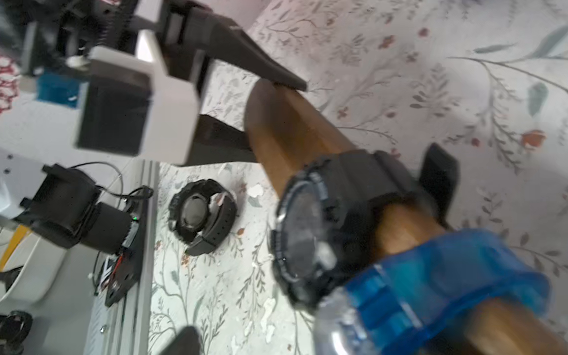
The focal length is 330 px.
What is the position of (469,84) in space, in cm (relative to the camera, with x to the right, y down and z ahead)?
(13.1, -6.2, 22.5)

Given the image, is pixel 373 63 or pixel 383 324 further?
pixel 373 63

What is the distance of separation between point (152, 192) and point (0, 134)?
0.406 metres

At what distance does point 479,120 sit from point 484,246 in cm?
14.7

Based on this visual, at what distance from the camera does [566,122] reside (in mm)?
170

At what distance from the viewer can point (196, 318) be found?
330 millimetres

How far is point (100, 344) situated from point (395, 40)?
48.6 centimetres

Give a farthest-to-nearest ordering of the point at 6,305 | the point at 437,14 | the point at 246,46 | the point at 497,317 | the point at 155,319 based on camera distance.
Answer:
the point at 6,305
the point at 155,319
the point at 437,14
the point at 246,46
the point at 497,317

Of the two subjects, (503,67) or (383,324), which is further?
(503,67)

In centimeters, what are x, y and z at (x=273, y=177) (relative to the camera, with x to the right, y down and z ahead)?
(-0.6, -0.1, 19.4)

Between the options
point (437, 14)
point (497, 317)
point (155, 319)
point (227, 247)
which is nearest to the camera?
point (497, 317)

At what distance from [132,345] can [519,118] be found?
0.426 meters

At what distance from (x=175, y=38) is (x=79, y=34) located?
0.059m

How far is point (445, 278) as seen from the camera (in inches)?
3.28

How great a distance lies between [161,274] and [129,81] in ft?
1.120

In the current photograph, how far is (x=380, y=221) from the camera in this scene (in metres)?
0.107

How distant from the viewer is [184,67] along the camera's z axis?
0.654ft

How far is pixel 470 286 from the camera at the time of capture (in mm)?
81

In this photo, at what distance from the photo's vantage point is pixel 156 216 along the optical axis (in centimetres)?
53.1

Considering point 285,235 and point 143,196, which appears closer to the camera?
point 285,235

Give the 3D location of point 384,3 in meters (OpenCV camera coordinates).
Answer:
(0.111, -0.179, 0.348)

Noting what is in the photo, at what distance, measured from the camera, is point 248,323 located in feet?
0.906

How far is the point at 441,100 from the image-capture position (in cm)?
23.6
